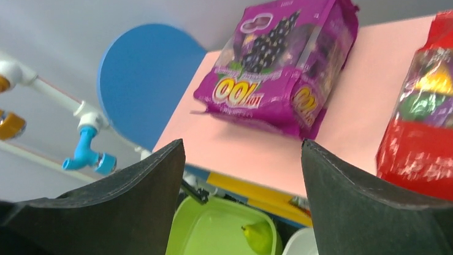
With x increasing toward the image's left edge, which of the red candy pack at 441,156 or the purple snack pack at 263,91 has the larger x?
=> The purple snack pack.
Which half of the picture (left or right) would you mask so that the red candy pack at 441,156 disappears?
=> Right.
